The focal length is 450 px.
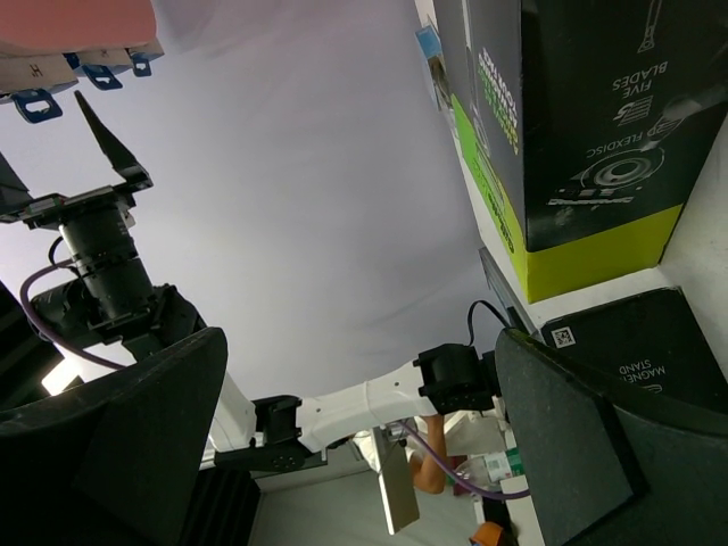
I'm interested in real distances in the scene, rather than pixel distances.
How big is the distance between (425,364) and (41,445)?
57.3 centimetres

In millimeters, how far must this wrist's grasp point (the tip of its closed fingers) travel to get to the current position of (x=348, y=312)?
754

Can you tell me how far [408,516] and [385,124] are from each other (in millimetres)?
935

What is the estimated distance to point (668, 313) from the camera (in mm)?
168

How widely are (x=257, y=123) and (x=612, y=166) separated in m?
0.699

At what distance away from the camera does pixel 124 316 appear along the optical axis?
45.3cm

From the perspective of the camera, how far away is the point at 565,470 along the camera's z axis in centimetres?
9.7

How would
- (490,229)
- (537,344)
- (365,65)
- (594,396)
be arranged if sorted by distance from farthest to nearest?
(365,65) > (490,229) > (537,344) > (594,396)

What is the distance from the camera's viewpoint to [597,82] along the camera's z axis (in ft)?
0.332

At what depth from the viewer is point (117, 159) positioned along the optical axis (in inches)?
16.36

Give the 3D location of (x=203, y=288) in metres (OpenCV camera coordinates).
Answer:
(-0.312, 0.033, 0.879)

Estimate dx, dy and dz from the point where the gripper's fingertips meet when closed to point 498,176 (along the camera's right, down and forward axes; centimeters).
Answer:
(5.4, -5.4, 1.9)

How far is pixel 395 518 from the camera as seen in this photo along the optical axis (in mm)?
1061

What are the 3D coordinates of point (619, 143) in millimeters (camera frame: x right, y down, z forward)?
(69, -34, 118)

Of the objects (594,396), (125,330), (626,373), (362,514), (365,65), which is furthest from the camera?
(362,514)

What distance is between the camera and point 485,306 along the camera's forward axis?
884 mm

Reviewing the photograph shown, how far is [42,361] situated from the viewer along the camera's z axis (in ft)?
6.985

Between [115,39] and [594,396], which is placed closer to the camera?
[594,396]

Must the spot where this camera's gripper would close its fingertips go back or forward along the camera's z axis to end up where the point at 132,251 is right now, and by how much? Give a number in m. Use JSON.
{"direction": "forward", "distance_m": 0.308}

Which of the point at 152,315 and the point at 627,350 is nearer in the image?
the point at 627,350

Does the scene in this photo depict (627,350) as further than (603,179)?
Yes

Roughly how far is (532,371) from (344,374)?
0.880 metres

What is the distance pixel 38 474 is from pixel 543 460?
103 millimetres

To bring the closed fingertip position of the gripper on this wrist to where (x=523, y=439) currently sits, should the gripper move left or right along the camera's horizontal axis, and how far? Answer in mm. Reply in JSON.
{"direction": "right", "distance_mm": 47}

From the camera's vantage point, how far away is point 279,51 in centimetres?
69.7

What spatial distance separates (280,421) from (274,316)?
293 millimetres

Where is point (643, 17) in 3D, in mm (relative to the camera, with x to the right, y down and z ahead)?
(57, -51, 90)
